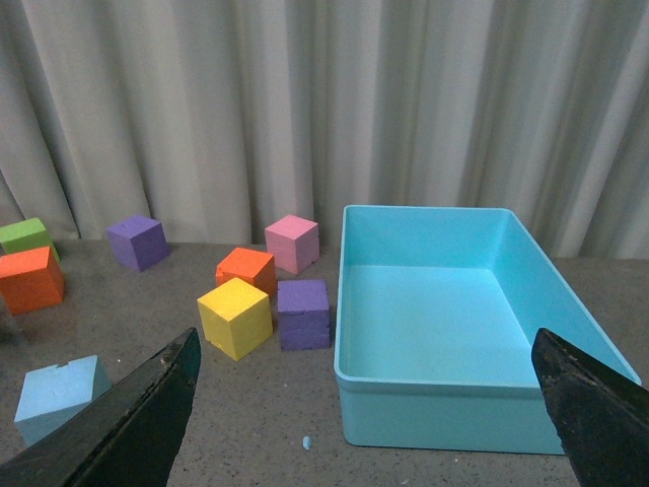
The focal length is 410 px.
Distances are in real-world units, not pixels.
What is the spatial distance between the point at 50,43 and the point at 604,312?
833 millimetres

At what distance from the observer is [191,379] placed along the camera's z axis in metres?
0.094

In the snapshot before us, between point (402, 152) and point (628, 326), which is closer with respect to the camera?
point (628, 326)

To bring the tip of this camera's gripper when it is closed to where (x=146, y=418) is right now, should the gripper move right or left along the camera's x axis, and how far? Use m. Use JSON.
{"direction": "left", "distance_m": 0.041}

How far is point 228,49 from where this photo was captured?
57.2cm

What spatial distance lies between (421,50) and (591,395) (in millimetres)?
607

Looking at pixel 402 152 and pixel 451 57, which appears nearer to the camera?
pixel 451 57

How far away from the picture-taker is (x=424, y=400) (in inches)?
12.56

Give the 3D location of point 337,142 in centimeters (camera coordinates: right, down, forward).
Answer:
(2.0, -17.1, 65.4)

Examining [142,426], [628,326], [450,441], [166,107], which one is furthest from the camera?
[166,107]

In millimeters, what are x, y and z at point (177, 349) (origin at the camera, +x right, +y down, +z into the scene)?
(-32, 22, 87)

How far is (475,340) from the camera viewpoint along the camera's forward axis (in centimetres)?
48.9

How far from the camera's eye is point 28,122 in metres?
0.613

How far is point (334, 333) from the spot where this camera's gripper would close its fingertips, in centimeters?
40.3

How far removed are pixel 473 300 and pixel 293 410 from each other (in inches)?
11.63

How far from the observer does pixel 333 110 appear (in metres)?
0.632

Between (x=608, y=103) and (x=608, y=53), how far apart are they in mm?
70

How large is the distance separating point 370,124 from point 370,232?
16.2cm

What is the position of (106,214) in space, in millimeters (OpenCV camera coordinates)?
(-368, -57, 677)

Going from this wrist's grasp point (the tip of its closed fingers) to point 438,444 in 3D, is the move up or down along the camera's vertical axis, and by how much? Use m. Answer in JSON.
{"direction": "down", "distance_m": 0.152}

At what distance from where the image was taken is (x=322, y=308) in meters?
0.447

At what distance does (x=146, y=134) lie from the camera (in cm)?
63.7

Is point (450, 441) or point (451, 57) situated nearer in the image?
point (450, 441)

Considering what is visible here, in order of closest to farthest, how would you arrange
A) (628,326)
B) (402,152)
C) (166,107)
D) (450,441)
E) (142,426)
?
(142,426) < (450,441) < (628,326) < (166,107) < (402,152)

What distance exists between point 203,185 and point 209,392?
349 millimetres

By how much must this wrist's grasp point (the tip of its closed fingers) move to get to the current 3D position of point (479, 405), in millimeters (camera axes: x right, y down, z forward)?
(114, 102, 217)

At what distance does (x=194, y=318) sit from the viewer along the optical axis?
53.2cm
